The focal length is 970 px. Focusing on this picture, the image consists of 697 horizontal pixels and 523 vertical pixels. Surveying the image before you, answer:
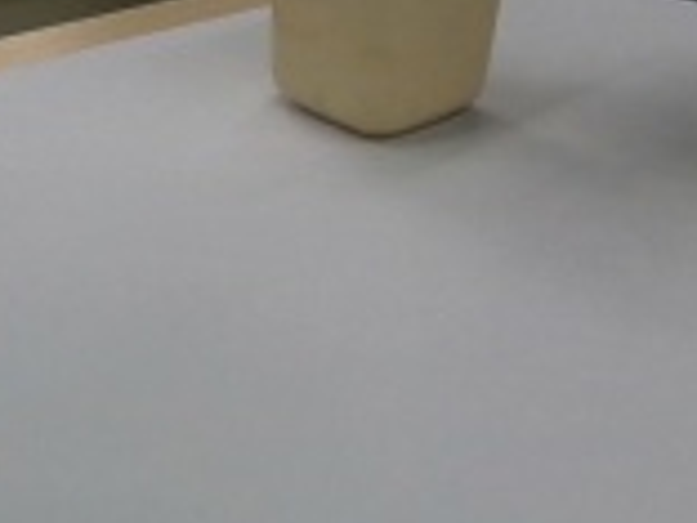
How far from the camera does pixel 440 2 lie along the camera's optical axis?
0.418 metres

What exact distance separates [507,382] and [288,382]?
0.065 m

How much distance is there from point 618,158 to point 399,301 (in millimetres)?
163

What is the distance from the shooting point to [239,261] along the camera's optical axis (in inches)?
13.53

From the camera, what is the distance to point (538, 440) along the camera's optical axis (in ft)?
0.896

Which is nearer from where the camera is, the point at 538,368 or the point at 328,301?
the point at 538,368

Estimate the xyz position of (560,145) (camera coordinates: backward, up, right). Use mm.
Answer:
(-453, 52, 94)

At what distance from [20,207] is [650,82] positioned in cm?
33.7

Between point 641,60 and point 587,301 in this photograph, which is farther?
point 641,60

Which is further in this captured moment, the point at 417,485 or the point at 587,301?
the point at 587,301

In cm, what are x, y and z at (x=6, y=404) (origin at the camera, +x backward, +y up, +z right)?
(-26.5, -4.1, -9.7)

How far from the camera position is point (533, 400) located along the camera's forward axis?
11.37 inches

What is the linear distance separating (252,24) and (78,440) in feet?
1.216

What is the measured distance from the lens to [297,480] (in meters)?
0.251

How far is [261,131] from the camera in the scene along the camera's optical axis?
44.2 cm

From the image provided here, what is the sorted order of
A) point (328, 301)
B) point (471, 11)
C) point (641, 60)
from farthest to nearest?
1. point (641, 60)
2. point (471, 11)
3. point (328, 301)

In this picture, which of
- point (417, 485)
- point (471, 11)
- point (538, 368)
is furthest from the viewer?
point (471, 11)

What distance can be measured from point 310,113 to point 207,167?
2.99 inches

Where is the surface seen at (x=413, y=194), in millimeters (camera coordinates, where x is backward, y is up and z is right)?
(-401, 27, 25)

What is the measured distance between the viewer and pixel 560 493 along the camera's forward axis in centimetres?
25.5

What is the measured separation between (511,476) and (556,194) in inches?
6.96

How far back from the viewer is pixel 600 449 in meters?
0.273

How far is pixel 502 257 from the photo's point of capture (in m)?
0.361
